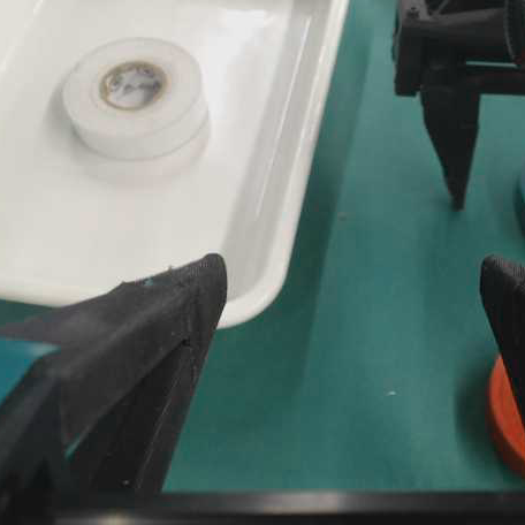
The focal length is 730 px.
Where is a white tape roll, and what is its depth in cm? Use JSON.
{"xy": [134, 98], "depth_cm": 40.9}
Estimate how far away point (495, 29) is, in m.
0.277
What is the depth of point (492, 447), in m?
0.330
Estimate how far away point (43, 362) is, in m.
0.096
